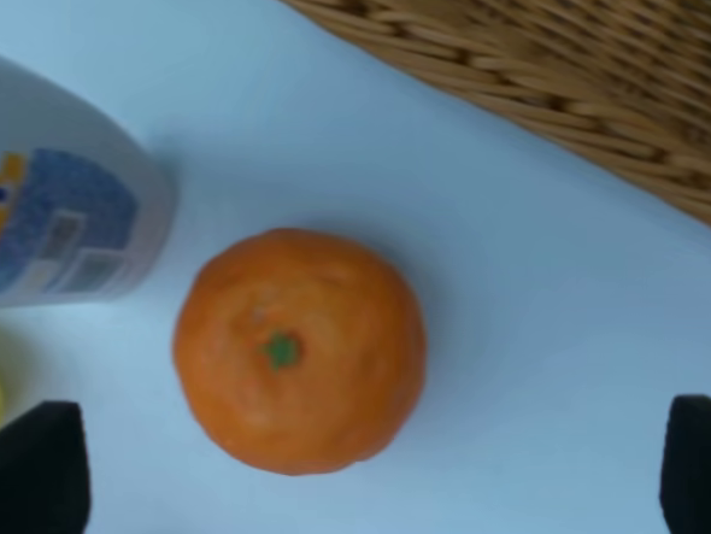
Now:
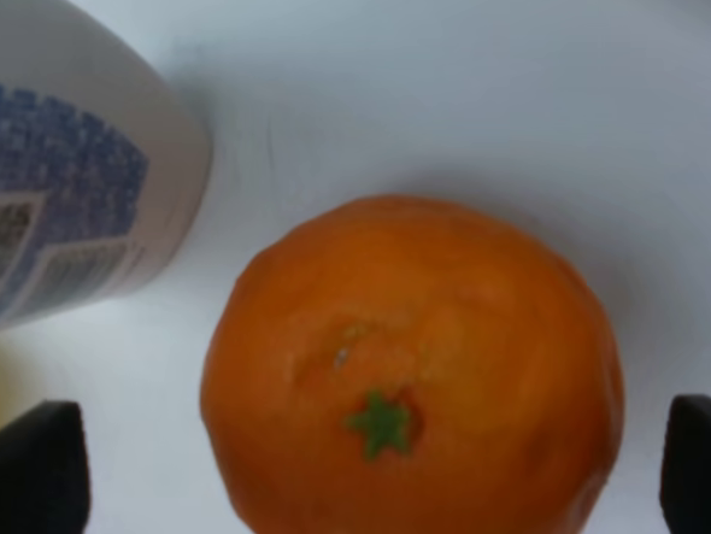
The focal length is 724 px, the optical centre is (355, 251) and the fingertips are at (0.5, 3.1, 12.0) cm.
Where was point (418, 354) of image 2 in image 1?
[301, 311]
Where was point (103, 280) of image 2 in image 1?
[105, 280]
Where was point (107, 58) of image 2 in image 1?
[119, 142]
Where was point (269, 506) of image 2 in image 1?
[214, 404]
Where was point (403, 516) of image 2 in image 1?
[292, 403]
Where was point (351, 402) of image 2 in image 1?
[263, 338]
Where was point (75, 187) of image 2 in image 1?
[100, 214]
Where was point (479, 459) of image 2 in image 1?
[335, 368]
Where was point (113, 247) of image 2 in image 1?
[117, 257]
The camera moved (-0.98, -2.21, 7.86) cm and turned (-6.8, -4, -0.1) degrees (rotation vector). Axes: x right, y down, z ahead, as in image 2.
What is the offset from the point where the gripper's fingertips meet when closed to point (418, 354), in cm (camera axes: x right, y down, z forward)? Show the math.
In image 1: (301, 311)
Lens distortion: small
Corrected for the turn = (301, 311) rotated by (6.8, 4, 0.1) degrees = (352, 225)
Disparity in y = 225 − 354 = -129 px
Pixels from centre = 225 − 251 = -26 px
Depth = (focal length × move down − pixels from centre × move ahead) ÷ disparity = (724 × (-2.21) − (-26) × 7.86) ÷ (-129) = (-1600.04 − (-204.36)) ÷ (-129) = -1395.68 ÷ (-129) = 10.8 cm
Right of the camera = (x − centre x) × depth ÷ focal length = (418 − 355) × 10.8 ÷ 724 = 0.9 cm
Down from the camera = (y − centre y) × depth ÷ focal length = (354 − 251) × 10.8 ÷ 724 = 1.5 cm
From the fingertips = (right, down, depth) − fingertips = (0.9, 1.5, 10.8) − (0.5, 3.1, 12.0) = (0.4, -1.6, -1.2) cm
If I closed now, would that point be between the fingertips? no
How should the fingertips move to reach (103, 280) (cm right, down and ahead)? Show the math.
In image 1: (105, 280)
Lens distortion: small
Corrected for the turn = (105, 280) rotated by (6.8, 4, 0.1) degrees = (160, 194)
Disparity in y = 194 − 280 = -86 px
Pixels from centre = 194 − 251 = -57 px
Depth = (focal length × move down − pixels from centre × move ahead) ÷ disparity = (724 × (-2.21) − (-57) × 7.86) ÷ (-86) = (-1600.04 − (-448.02)) ÷ (-86) = -1152.02 ÷ (-86) = 13.4 cm
Right of the camera = (x − centre x) × depth ÷ focal length = (103 − 355) × 13.4 ÷ 724 = -4.7 cm
Down from the camera = (y − centre y) × depth ÷ focal length = (280 − 251) × 13.4 ÷ 724 = 0.5 cm
From the fingertips = (right, down, depth) − fingertips = (-4.7, 0.5, 13.4) − (0.5, 3.1, 12.0) = (-5.2, -2.6, 1.4) cm
If I closed now, would that point be between the fingertips? no
